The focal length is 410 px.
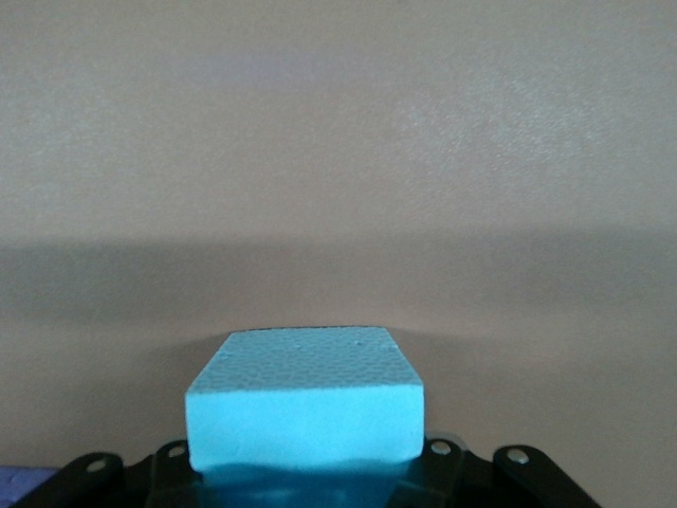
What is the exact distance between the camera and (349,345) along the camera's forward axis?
0.430ft

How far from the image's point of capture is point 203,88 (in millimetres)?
147

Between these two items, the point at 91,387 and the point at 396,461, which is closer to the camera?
the point at 396,461

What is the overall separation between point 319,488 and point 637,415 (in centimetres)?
14.9

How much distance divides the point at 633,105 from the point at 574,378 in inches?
4.31

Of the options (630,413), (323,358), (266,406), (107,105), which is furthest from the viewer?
(630,413)

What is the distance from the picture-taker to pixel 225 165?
0.494ft

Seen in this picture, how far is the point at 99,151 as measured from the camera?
0.15m

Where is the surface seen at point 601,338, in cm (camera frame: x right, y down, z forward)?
(10.6, 3.4, 16.6)

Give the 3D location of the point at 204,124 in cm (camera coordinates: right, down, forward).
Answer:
(-5.0, -4.8, 14.8)

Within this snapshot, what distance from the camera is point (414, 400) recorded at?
9.9cm

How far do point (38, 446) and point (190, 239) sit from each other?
0.10 meters

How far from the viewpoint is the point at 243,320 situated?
0.520 ft

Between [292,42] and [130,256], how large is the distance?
99 millimetres

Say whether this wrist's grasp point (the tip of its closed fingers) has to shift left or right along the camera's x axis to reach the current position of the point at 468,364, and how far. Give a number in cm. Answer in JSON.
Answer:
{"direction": "right", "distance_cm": 6.2}

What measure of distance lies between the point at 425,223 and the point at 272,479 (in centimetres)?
10.1

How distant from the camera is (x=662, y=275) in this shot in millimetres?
163

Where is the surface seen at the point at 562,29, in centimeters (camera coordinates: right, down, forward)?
(8.2, -8.3, 14.9)

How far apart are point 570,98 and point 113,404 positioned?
21.3 centimetres

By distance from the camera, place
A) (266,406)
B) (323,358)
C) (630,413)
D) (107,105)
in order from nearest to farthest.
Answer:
(266,406) → (323,358) → (107,105) → (630,413)

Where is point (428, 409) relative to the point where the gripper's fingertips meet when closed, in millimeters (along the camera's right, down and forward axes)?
(47, 3, 3)

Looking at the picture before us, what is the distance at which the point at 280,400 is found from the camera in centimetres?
9.6

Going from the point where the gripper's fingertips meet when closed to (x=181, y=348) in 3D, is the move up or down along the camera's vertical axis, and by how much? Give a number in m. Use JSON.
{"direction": "up", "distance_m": 0.023}

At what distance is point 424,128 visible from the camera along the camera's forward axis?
15.2 centimetres

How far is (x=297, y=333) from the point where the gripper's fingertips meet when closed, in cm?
3.5

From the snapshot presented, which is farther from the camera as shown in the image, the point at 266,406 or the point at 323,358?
the point at 323,358
